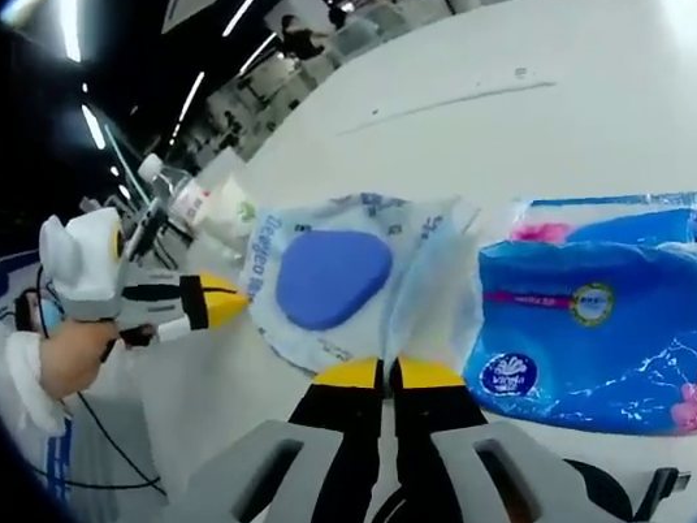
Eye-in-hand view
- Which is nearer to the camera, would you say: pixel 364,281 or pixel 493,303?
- Pixel 493,303
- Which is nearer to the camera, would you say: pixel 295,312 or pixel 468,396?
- Pixel 468,396
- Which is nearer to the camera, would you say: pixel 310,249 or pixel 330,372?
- Pixel 330,372
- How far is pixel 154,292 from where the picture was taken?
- 20.0 centimetres
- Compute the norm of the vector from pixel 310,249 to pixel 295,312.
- 5.4 centimetres
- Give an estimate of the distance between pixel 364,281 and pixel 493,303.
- 7.8 centimetres
